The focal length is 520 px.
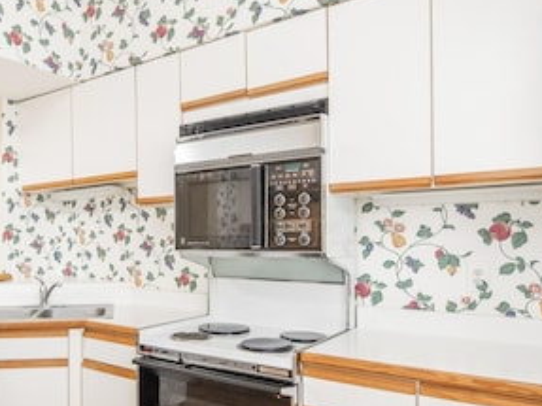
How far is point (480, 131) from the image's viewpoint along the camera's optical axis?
1909 mm

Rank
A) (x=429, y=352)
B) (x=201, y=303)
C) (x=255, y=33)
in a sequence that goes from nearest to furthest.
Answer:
(x=429, y=352)
(x=255, y=33)
(x=201, y=303)

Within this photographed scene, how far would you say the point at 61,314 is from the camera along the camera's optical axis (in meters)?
2.71

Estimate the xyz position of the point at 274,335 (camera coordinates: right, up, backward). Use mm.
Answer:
(2, -585, -2274)

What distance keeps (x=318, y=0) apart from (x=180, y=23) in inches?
30.3

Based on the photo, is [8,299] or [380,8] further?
[8,299]

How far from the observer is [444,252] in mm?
2231

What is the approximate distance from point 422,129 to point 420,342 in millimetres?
787

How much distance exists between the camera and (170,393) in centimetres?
201

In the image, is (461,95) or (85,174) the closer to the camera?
(461,95)

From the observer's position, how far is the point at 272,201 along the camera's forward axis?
2.16m

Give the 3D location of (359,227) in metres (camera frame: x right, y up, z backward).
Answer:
(0.36, -0.12, -2.38)

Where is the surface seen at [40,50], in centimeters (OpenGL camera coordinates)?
(-126, 83, -270)

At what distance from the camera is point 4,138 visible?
10.5 ft

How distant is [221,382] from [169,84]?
58.4 inches

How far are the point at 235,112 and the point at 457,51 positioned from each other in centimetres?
91

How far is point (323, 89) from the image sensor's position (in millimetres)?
2201

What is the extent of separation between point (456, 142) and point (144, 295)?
190 cm

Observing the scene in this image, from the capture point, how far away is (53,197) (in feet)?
10.8

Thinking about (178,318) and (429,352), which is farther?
(178,318)

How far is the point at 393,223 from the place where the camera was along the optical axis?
2331mm

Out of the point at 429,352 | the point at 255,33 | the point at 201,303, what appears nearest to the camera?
the point at 429,352

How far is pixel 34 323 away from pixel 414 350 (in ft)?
5.63
